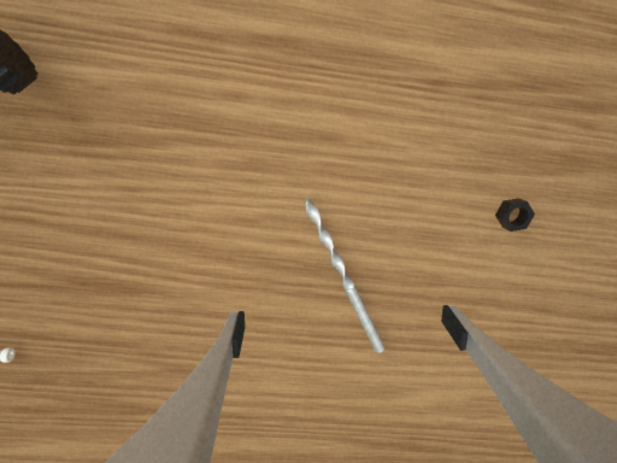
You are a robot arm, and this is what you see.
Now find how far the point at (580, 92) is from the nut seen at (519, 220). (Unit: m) 0.043 metres
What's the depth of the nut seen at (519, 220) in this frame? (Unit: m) 0.131 metres
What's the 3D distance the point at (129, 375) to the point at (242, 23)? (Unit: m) 0.125 metres
